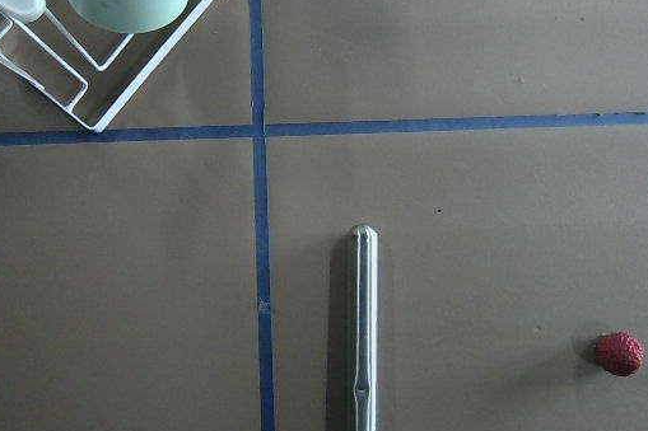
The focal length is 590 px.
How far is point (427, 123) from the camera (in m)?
0.458
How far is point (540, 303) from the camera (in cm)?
44.7
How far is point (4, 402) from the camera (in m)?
0.433
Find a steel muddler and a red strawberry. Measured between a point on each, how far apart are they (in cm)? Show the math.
Steel muddler: at (360, 360), depth: about 42.3 cm
Red strawberry: at (619, 352), depth: about 42.0 cm
Gap in the image plane: about 18.4 cm
Depth gap = 42.3 - 42.0 = 0.3 cm
Total distance = sqrt(gap in the image plane^2 + depth gap^2) = sqrt(18.4^2 + 0.3^2) = 18.4 cm
